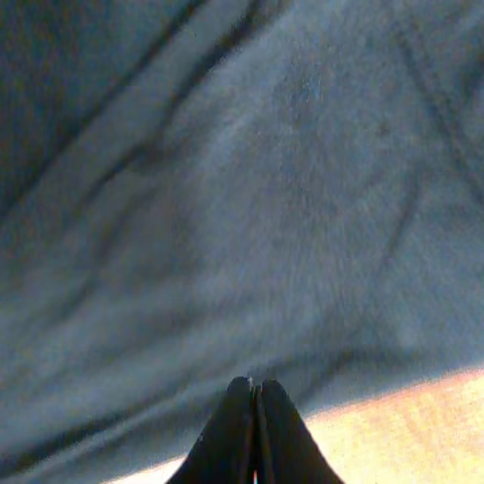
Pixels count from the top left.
From the end effector's own viewpoint, up or down to point at the dark fabric at x=175, y=195?
up

Forward gap along the gripper's axis between gripper tips and the dark fabric at x=175, y=195, in cm?
8.0 cm

What's the horizontal offset of the dark fabric at x=175, y=195 from the tool tip in this view, in cm?
left: 2.9 cm

